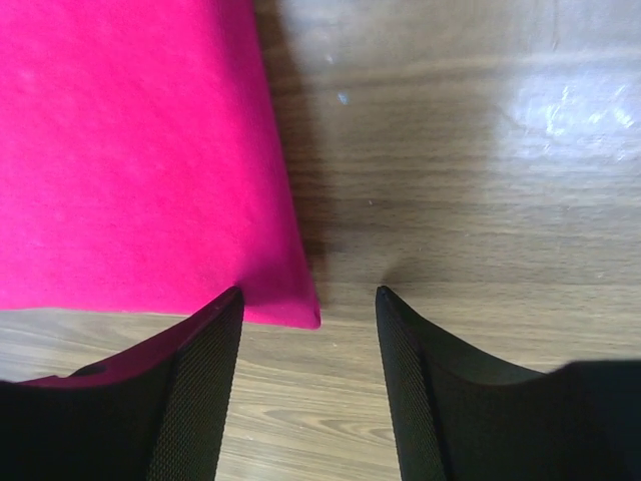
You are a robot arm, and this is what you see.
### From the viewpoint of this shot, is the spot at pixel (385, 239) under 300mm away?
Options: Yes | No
Yes

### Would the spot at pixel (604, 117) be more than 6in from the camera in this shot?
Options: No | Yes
No

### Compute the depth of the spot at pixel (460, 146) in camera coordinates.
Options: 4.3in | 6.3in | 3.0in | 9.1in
4.3in

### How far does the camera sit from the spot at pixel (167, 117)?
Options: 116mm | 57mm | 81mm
116mm

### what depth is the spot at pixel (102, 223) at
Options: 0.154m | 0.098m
0.154m

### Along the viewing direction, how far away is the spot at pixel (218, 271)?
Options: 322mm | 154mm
154mm

